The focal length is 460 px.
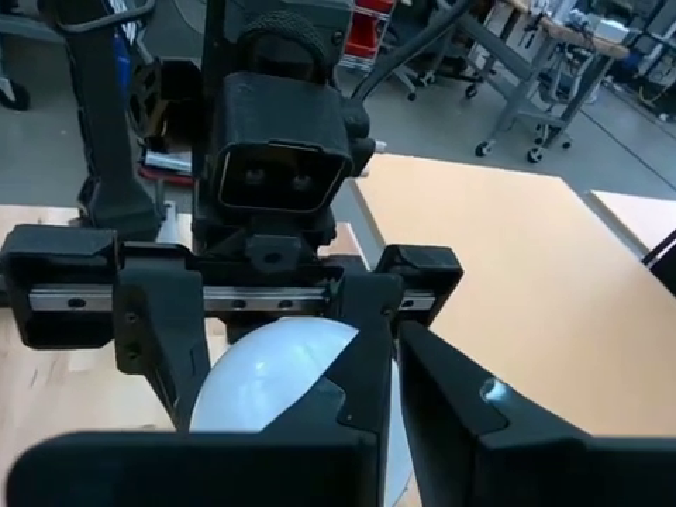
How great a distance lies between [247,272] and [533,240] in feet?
3.111

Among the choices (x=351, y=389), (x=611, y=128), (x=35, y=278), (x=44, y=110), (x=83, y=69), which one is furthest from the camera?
(x=611, y=128)

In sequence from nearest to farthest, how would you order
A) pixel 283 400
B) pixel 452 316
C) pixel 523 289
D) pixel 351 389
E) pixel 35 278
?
pixel 351 389
pixel 283 400
pixel 35 278
pixel 452 316
pixel 523 289

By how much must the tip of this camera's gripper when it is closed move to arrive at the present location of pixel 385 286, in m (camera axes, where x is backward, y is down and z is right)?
(-0.093, -0.005, 0.008)

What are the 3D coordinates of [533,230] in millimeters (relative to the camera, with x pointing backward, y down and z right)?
(-1043, -54, 452)

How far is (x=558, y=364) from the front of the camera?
0.753 meters

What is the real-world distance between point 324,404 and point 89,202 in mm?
514

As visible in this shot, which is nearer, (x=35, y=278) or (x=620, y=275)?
(x=35, y=278)

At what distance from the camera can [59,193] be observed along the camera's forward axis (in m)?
1.700

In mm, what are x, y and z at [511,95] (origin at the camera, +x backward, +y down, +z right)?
(-3140, -1102, 1212)

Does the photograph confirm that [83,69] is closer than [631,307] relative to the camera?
Yes

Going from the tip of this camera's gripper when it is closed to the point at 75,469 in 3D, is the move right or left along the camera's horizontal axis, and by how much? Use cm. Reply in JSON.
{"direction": "left", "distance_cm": 3.3}

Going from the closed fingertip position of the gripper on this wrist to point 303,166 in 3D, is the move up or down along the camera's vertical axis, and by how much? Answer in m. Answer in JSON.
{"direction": "up", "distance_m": 0.053}

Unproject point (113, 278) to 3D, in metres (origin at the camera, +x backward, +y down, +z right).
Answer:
(-0.185, 0.010, -0.090)

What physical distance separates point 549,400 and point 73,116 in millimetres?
2171

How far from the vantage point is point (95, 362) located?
517 millimetres

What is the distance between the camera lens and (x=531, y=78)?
3.023m

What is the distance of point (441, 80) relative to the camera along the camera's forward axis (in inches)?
159.58

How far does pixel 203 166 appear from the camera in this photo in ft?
0.695

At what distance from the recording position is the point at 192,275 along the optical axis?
0.170 meters

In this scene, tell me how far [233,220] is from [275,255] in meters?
0.023

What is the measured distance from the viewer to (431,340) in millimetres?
89

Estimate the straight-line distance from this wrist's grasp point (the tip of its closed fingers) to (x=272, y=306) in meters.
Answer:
0.100

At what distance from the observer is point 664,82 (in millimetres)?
5635

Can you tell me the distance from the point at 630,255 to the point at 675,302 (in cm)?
14.8

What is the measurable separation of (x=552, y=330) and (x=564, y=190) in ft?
1.955

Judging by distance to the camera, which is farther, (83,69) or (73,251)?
(83,69)
